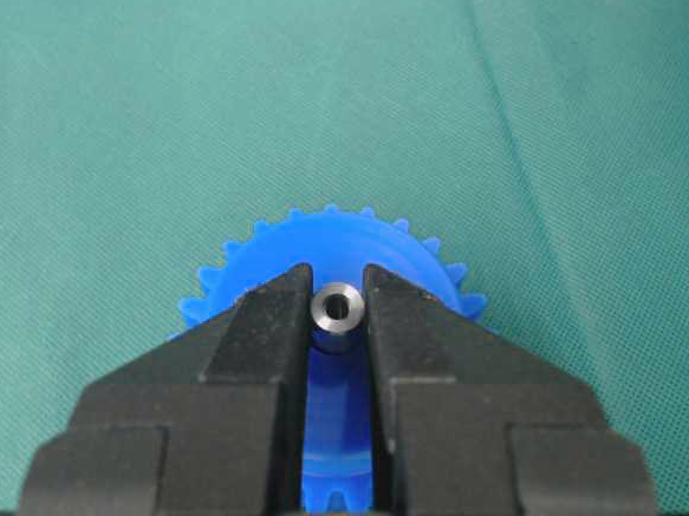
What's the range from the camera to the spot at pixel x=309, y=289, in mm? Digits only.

140

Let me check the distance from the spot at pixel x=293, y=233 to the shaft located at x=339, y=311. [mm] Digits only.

38

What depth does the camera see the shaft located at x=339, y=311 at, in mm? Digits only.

149

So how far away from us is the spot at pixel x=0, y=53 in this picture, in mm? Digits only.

263

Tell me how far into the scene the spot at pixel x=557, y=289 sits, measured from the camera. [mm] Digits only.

226

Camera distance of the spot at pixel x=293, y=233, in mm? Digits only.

182

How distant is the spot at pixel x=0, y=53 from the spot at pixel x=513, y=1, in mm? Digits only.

181

